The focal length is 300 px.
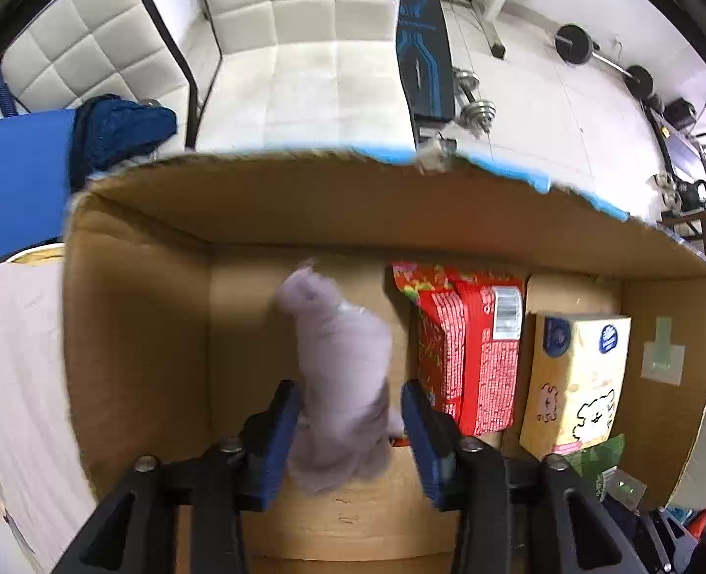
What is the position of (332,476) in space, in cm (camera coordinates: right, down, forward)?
(-0.9, 8.4, 11.5)

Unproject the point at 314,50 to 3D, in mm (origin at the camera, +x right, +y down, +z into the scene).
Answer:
(-77, -492, 474)

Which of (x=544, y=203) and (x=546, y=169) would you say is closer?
(x=544, y=203)

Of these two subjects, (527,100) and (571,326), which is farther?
(527,100)

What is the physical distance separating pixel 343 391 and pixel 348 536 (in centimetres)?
13.2

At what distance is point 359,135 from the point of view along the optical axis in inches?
18.99

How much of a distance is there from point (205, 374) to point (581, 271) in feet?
0.784

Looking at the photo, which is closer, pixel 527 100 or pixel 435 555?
pixel 435 555

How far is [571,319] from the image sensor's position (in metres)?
0.127

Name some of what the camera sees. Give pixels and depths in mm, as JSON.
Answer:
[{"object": "blurred lilac cloth", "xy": [340, 367], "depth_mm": 113}]

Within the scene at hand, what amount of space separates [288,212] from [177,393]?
98 millimetres

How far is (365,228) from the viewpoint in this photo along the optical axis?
0.381 ft

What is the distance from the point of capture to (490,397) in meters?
0.135

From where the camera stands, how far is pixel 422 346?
0.150m

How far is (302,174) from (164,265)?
8.0 cm

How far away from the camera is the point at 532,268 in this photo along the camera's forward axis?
16.1cm

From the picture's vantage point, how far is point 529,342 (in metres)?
0.158

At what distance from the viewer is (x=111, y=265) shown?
7.5cm
